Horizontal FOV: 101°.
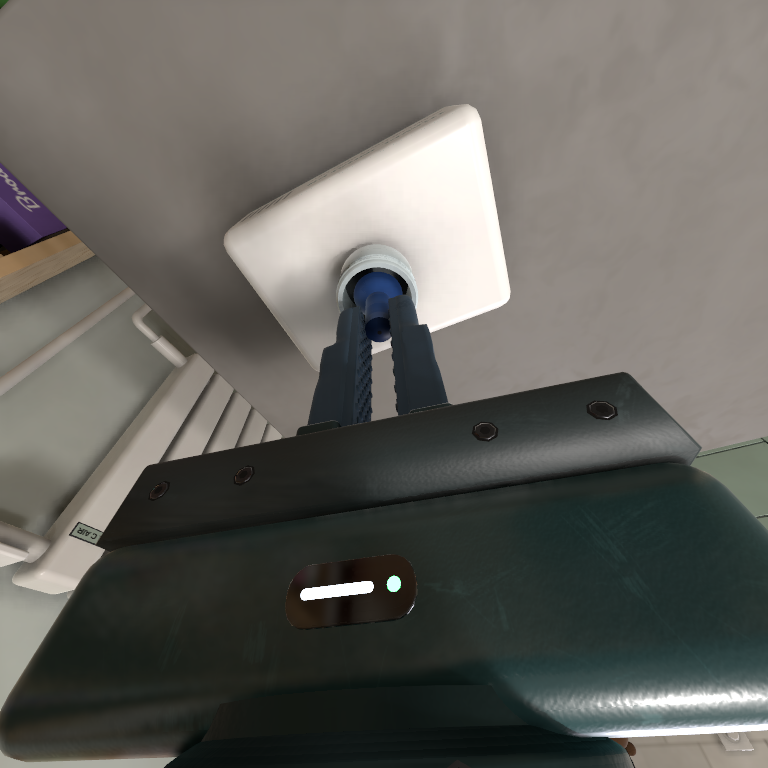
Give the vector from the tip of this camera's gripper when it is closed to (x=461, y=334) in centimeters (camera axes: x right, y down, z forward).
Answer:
(7.3, -1.5, 13.7)

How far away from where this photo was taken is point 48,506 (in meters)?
0.566

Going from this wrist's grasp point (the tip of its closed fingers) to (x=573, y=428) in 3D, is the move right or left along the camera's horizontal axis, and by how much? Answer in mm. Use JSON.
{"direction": "right", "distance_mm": 36}

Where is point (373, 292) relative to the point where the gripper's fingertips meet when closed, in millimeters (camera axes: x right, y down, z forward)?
(-3, -15, 7)

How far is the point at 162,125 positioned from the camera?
187mm

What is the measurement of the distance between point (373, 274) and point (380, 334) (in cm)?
3.8

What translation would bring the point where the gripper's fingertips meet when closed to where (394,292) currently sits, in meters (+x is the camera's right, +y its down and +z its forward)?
(0.007, -0.016, 0.011)

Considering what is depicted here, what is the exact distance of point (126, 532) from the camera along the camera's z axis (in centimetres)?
6.3

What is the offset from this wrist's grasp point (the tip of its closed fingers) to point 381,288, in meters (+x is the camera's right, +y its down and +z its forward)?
(0.001, -0.017, 0.007)

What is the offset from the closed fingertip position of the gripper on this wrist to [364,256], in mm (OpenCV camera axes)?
(-7, -33, 5)

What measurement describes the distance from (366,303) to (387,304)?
12mm

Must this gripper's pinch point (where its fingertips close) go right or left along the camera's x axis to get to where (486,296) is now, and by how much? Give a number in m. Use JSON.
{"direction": "right", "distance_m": 0.067}

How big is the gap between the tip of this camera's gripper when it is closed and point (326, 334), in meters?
0.074

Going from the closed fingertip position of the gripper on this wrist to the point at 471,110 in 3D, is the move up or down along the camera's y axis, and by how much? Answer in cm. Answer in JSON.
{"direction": "up", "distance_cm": 9.4}

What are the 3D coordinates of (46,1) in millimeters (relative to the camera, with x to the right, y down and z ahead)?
(-166, -188, 155)

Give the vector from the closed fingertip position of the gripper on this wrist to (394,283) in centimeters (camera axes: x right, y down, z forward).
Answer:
(0.7, -2.1, 1.1)

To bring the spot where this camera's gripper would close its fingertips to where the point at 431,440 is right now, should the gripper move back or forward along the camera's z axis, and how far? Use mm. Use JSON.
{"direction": "back", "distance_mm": 88}

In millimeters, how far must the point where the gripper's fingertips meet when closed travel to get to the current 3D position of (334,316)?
65

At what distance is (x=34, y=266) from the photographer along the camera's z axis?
0.396 metres
